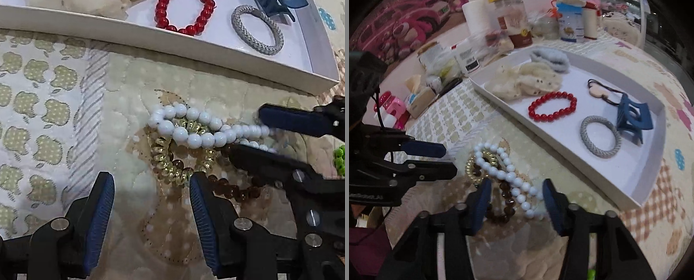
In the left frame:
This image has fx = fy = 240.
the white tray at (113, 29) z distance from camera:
14.9 cm
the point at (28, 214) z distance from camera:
12.7 cm
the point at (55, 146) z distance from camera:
14.3 cm
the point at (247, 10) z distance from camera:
21.6 cm
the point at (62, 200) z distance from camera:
13.7 cm
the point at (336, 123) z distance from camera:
14.7 cm
